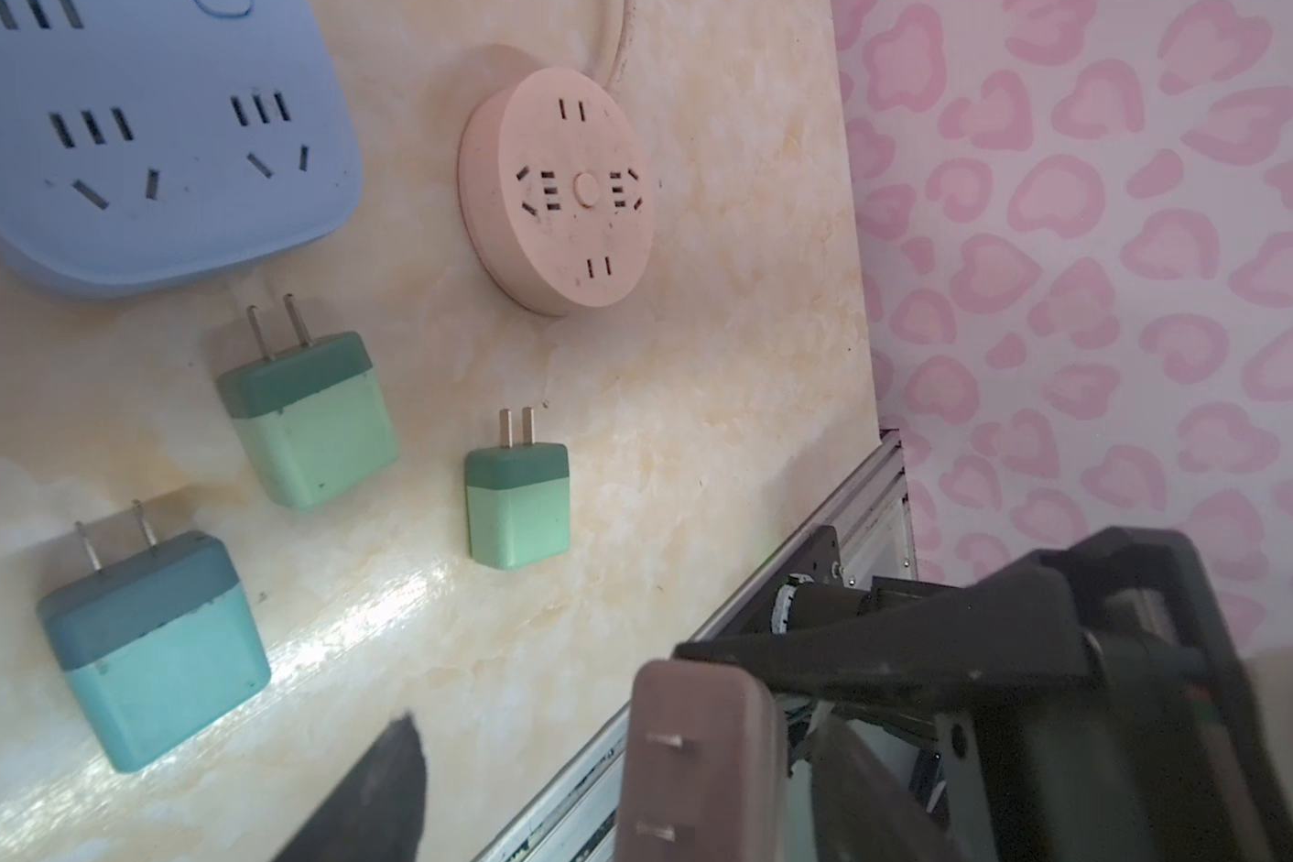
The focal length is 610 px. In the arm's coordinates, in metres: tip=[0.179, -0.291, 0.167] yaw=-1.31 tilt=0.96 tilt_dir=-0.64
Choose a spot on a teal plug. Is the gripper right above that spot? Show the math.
Teal plug: at (151, 627)
Spot straight below the gripper: (263, 611)
Gap right in the image ≈ -0.027 m
Gap up in the image ≈ 0.002 m
Image right, in the arm's axes = (cos(yaw), sin(yaw)) = (cos(-1.31), sin(-1.31)) = (0.258, -0.966)
Image up, in the arm's axes = (-sin(yaw), cos(yaw)) = (0.966, 0.258)
Move = gap right × image right + gap up × image up = -0.027 × (0.258, -0.966) + 0.002 × (0.966, 0.258) = (-0.005, 0.027) m
New position = tip + move = (0.179, -0.291) + (-0.005, 0.027) = (0.174, -0.264) m
Length of the move = √((-0.005)² + 0.027²) = 0.027 m
Lined up (within 0.02 m)? 0.027 ≥ 0.02, so no
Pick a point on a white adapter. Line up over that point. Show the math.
White adapter: at (96, 40)
Spot straight below the gripper: (263, 611)
Gap right in the image ≈ -0.046 m
Gap up in the image ≈ 0.141 m
Image right, in the arm's axes = (cos(yaw), sin(yaw)) = (cos(-1.31), sin(-1.31)) = (0.258, -0.966)
Image up, in the arm's axes = (-sin(yaw), cos(yaw)) = (0.966, 0.258)
Move = gap right × image right + gap up × image up = -0.046 × (0.258, -0.966) + 0.141 × (0.966, 0.258) = (0.124, 0.081) m
New position = tip + move = (0.179, -0.291) + (0.124, 0.081) = (0.303, -0.210) m
Length of the move = √(0.124² + 0.081²) = 0.148 m
Already lined up (within 0.02 m)? 0.148 ≥ 0.02, so no
